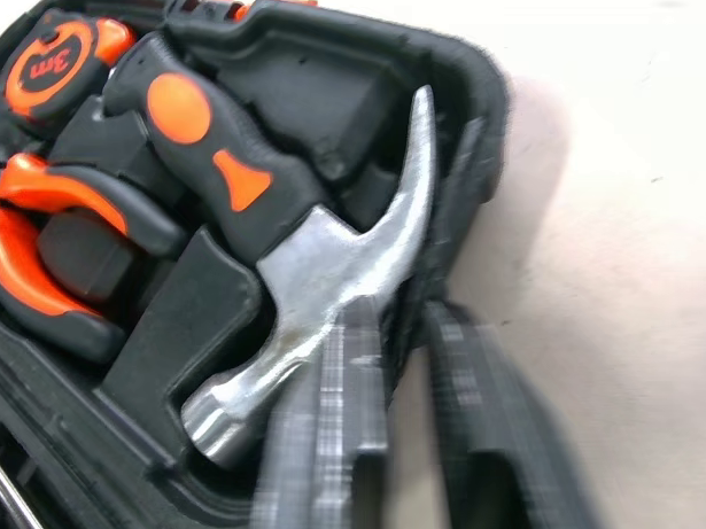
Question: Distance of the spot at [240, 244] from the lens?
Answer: about 11.0 centimeters

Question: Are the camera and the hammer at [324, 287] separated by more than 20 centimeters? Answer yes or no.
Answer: no

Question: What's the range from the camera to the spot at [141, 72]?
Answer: about 13.0 centimeters

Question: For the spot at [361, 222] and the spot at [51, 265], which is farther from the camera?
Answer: the spot at [51, 265]

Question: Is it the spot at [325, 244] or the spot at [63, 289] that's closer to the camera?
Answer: the spot at [325, 244]

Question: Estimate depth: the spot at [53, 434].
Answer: about 11.3 centimeters

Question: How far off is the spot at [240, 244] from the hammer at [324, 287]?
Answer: about 2.6 centimeters

